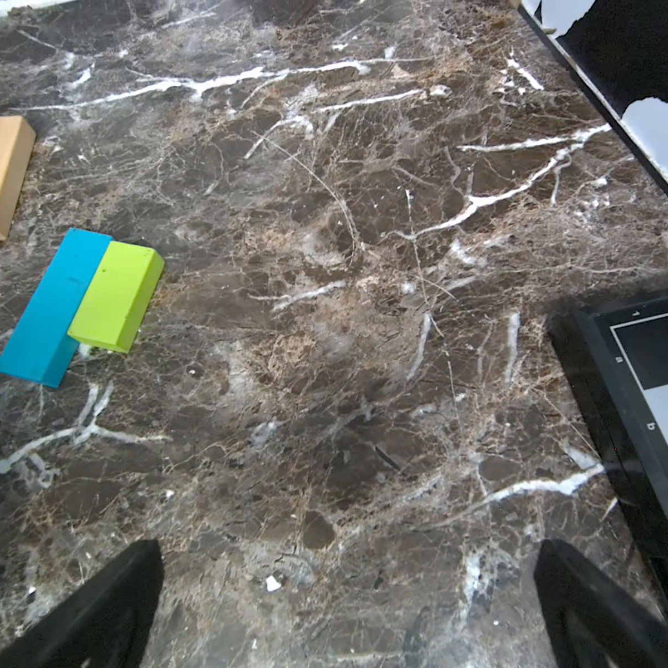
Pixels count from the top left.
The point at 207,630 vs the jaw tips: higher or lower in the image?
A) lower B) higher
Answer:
A) lower
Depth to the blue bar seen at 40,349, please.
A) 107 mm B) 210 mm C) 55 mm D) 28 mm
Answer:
B) 210 mm
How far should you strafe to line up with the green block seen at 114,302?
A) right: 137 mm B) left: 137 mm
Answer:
B) left: 137 mm
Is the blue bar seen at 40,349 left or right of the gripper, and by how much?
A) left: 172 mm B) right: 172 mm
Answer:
A) left: 172 mm
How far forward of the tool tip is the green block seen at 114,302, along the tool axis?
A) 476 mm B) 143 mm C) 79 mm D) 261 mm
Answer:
B) 143 mm
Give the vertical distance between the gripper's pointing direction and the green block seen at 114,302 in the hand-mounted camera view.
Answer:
Up: 9 mm.
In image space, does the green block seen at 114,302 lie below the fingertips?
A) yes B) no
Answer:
B) no
